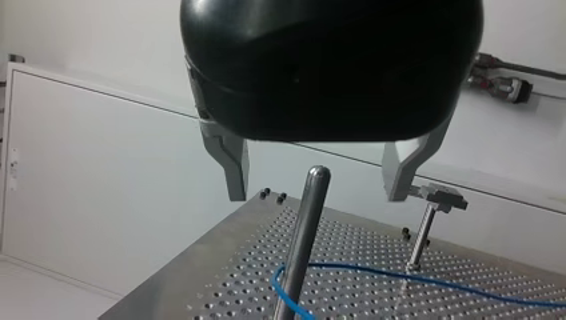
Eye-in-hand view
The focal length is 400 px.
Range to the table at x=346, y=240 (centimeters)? It's about 56 centimeters away.
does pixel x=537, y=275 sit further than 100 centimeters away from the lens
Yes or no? No
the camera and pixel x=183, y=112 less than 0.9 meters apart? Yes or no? No
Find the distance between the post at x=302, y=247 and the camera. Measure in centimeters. Roughly 21 centimeters.
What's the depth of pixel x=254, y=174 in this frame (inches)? Pixel x=254, y=174 sits about 47 inches away.
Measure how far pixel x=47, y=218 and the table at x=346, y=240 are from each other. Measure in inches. 48 inches or so.
